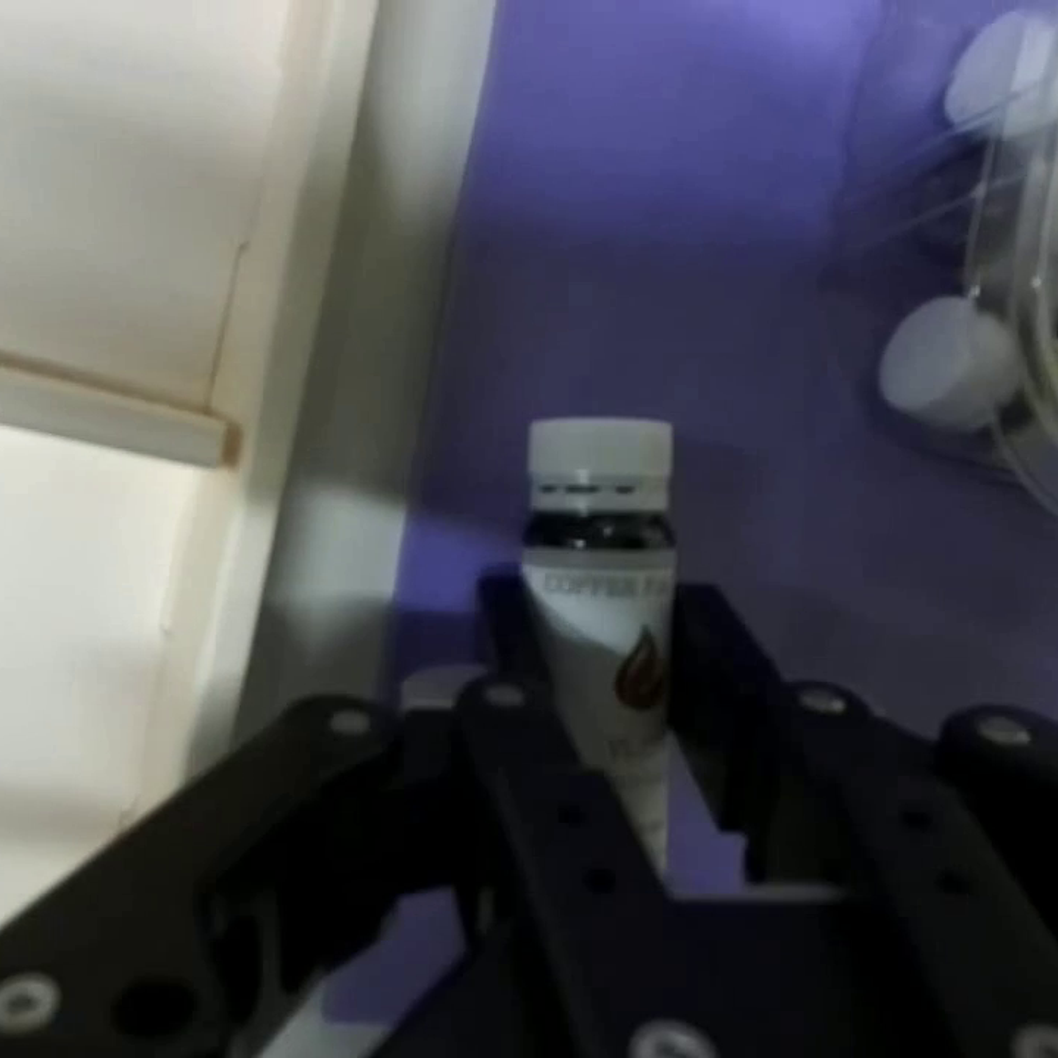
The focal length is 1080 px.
If a cloth is pulled across the picture starting from the left edge, which gets covered first: the bottle @ (597, 541) or the cap @ (949, 357)? The bottle.
In a copy of this image mirrored left-to-right, is the bottle @ (597, 541) to the right or left of the cap @ (949, 357)? Right.
